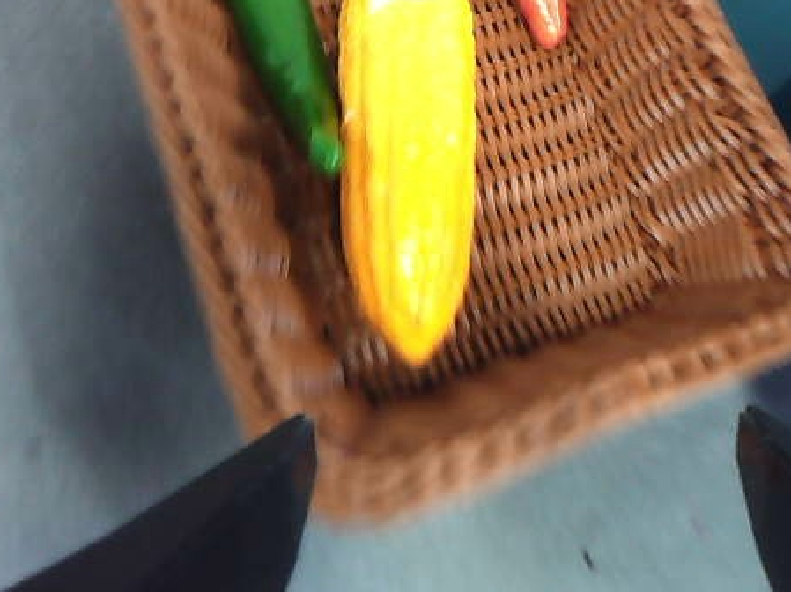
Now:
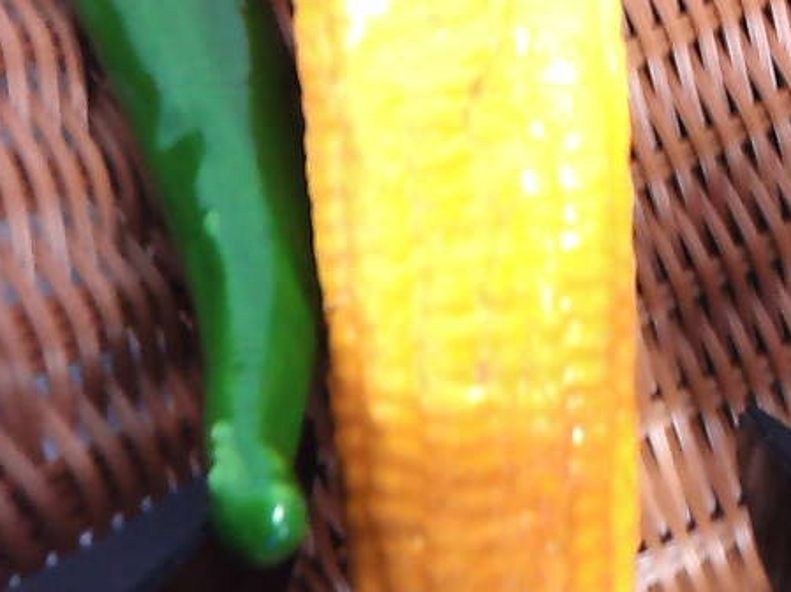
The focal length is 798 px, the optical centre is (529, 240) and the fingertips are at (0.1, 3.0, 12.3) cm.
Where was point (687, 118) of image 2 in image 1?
[503, 102]
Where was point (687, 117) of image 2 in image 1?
[503, 102]
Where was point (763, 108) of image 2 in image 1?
[537, 103]
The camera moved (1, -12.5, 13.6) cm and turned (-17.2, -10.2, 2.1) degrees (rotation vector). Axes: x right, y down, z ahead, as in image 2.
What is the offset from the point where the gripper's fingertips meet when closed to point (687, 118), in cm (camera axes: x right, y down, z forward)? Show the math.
In image 1: (503, 102)
Lens distortion: small
Without the rotation = (503, 102) rotated by (17.2, 10.2, -2.1) degrees = (641, -172)
Parallax in y = -172 - 118 = -290 px
Pixels from centre = -172 - 240 = -412 px
Depth = (focal length × move down - pixels from centre × move ahead) / parallax = (798 × (-12.5) - (-412) × 13.6) / (-290) = (-9975 - (-5603.2)) / (-290) = -4371.8 / (-290) = 15.1 cm
Right of the camera = (x - centre x) × depth / focal length = (687 - 529) × 15.1 / 798 = 3.0 cm
Down from the camera = (y - centre y) × depth / focal length = (118 - 240) × 15.1 / 798 = -2.3 cm
From the fingertips = (right, down, depth) - fingertips = (3.0, -2.3, 15.1) - (0.1, 3.0, 12.3) = (2.9, -5.3, 2.8) cm
Between the fingers? no
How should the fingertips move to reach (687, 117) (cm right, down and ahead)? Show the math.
In image 1: (503, 102)
Lens distortion: small
Without the rotation = (503, 102) rotated by (17.2, 10.2, -2.1) degrees = (641, -172)
Parallax in y = -172 - 117 = -289 px
Pixels from centre = -172 - 240 = -412 px
Depth = (focal length × move down - pixels from centre × move ahead) / parallax = (798 × (-12.5) - (-412) × 13.6) / (-289) = (-9975 - (-5603.2)) / (-289) = -4371.8 / (-289) = 15.1 cm
Right of the camera = (x - centre x) × depth / focal length = (687 - 529) × 15.1 / 798 = 3.0 cm
Down from the camera = (y - centre y) × depth / focal length = (117 - 240) × 15.1 / 798 = -2.3 cm
From the fingertips = (right, down, depth) - fingertips = (3.0, -2.3, 15.1) - (0.1, 3.0, 12.3) = (2.9, -5.3, 2.8) cm
Between the fingers? no
